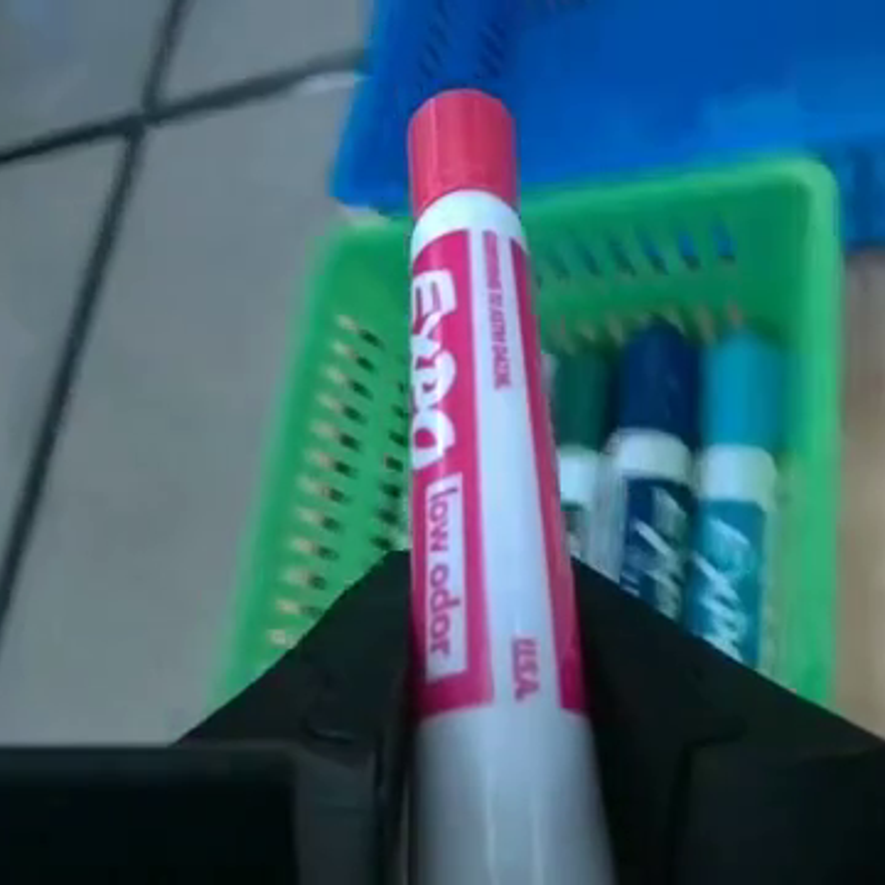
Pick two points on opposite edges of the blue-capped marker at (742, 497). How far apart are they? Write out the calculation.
Physical size ≈ 1.4 cm
Opposite edges: (699, 495), (772, 500)
Size in the image = √((772 − 699)² + (500 − 495)²) = 73 px
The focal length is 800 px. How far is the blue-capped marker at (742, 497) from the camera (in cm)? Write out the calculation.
Depth = focal length × physical size ÷ size in the image = 800 × 1.4 ÷ 73 = 15.3 cm
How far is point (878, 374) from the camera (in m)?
0.176
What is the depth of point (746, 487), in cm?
16.2
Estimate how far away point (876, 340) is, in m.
0.179
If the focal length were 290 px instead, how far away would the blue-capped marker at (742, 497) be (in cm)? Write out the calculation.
Depth = focal length × physical size ÷ size in the image = 290 × 1.4 ÷ 73 = 5.6 cm
